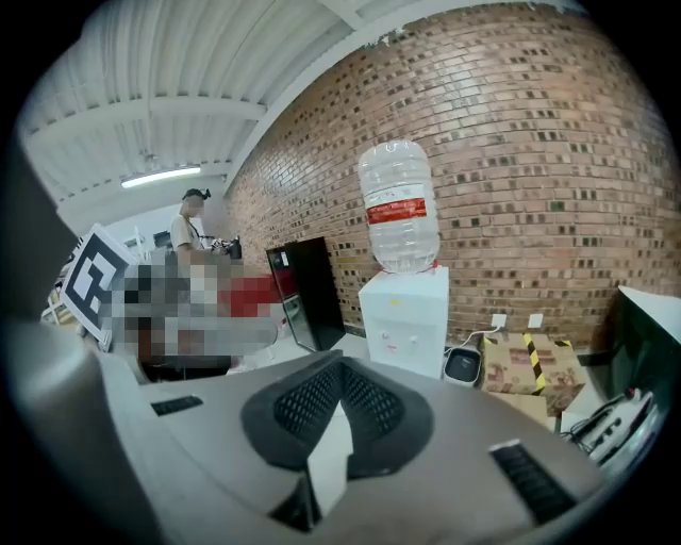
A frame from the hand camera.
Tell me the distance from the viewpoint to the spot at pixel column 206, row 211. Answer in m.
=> Approx. 2.631m.
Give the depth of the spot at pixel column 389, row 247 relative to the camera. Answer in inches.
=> Approx. 19.3in.
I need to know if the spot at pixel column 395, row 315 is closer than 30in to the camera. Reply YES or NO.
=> YES.
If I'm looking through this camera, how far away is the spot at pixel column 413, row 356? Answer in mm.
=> Approx. 524mm.
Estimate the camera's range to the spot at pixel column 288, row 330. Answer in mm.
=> Approx. 1657mm.
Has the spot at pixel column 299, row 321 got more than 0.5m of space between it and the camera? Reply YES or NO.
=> YES.
